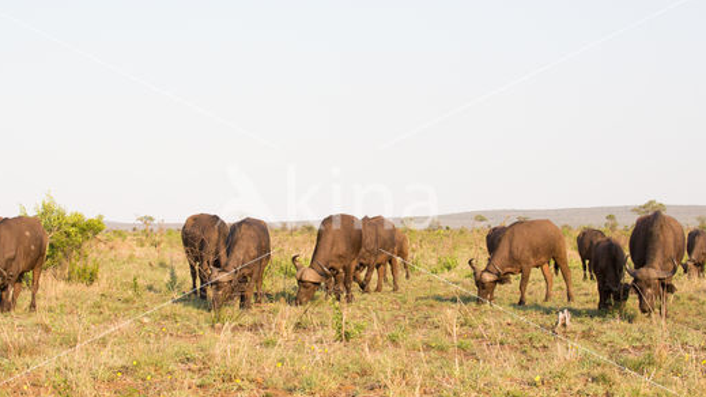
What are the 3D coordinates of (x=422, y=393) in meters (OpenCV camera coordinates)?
(0.78, 2.20, 6.56)

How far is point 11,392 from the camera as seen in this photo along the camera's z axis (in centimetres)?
648

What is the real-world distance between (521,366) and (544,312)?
5.00 metres

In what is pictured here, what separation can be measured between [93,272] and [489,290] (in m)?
11.1

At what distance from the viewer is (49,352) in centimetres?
802

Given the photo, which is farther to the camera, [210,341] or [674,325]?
[674,325]

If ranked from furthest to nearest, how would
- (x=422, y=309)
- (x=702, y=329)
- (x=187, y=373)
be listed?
(x=422, y=309)
(x=702, y=329)
(x=187, y=373)

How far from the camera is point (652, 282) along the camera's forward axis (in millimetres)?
11260

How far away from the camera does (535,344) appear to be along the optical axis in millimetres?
9663

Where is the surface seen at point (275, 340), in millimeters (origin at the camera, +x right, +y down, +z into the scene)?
(-1265, 2317, 9385)

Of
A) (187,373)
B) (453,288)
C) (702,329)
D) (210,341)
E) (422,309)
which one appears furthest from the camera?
(453,288)

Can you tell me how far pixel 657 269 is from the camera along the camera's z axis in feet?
38.2

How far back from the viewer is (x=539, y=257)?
1445cm

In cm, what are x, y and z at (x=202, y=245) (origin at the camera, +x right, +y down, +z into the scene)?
(-407, 127, 1545)

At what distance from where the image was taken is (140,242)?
32.0m

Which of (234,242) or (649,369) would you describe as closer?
(649,369)

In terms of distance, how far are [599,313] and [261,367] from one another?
26.3 ft

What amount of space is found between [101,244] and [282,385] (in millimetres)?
26357

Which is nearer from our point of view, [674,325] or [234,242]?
[674,325]

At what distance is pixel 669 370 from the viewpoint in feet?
24.4

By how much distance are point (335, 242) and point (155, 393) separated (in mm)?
8062

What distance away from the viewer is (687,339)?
9511mm

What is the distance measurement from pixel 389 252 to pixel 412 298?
2478 mm
